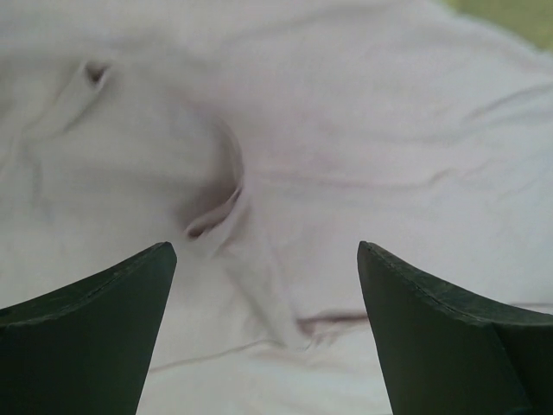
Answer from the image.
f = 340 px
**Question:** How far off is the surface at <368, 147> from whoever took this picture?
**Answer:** 9.0 inches.

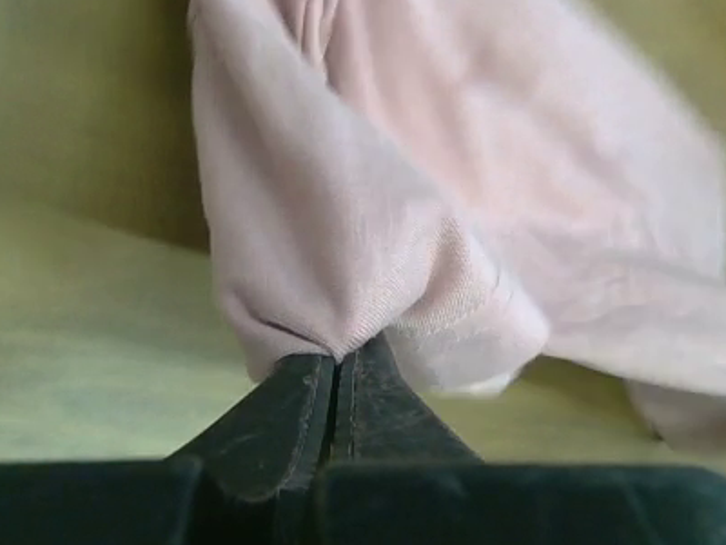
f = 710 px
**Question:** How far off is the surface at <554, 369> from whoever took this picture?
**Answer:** 16.4 inches.

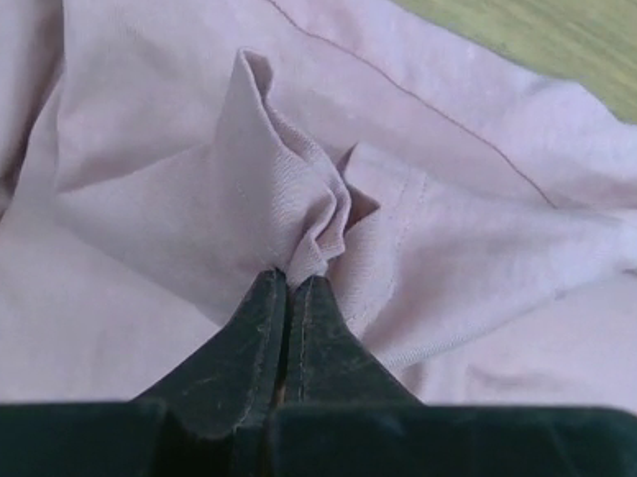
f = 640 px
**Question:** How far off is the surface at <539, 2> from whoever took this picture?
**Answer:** 9.8 inches.

